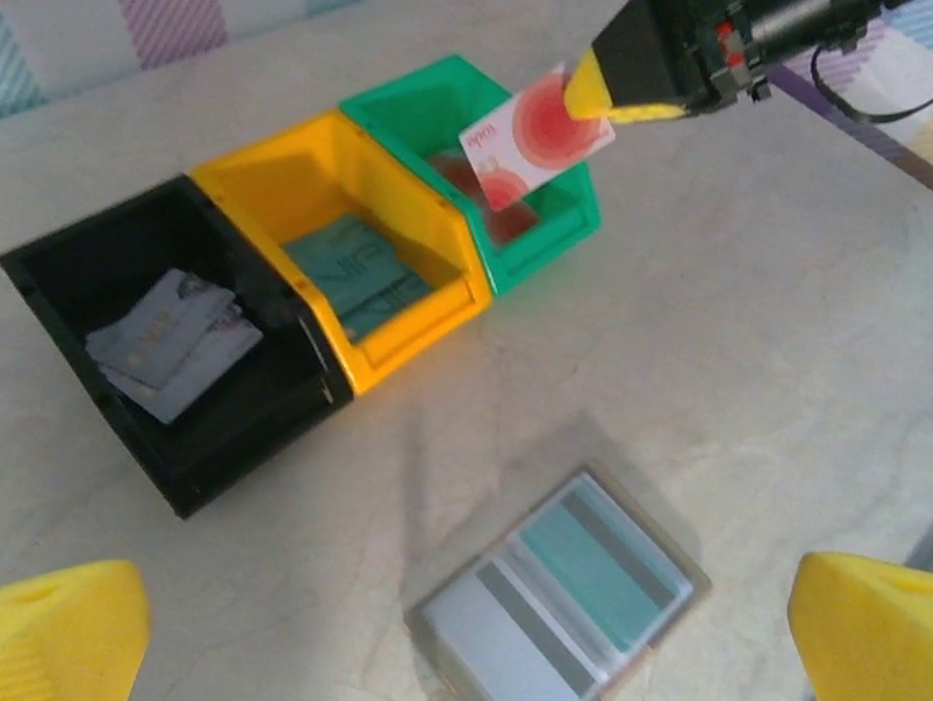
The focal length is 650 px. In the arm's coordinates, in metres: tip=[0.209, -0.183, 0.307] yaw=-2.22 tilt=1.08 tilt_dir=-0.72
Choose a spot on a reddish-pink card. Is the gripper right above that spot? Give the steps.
Reddish-pink card: at (537, 125)
Going straight down, the gripper lands: below the image
Gap right in the image ≈ 0.062 m
Gap up in the image ≈ 0.300 m
Image right, in the arm's axes = (cos(yaw), sin(yaw)) = (cos(-2.22), sin(-2.22)) = (-0.605, -0.797)
Image up, in the arm's axes = (-sin(yaw), cos(yaw)) = (0.797, -0.605)
Move = gap right · image right + gap up · image up = 0.062 · (-0.605, -0.797) + 0.300 · (0.797, -0.605) = (0.202, -0.231) m
Goal = tip + move = (0.209, -0.183) + (0.202, -0.231) = (0.411, -0.414) m
Length of the move = √(0.202² + (-0.231)²) = 0.307 m
Lined up (within 0.02 m)? 0.307 ≥ 0.02, so no
